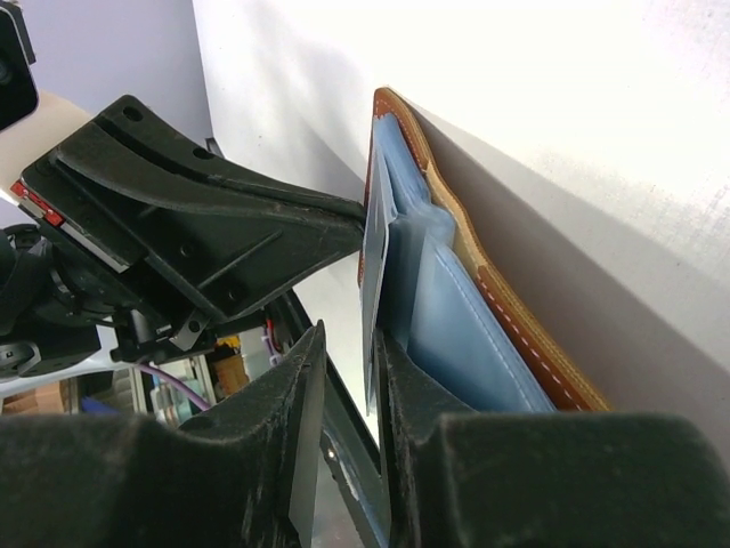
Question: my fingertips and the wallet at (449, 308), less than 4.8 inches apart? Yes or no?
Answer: Yes.

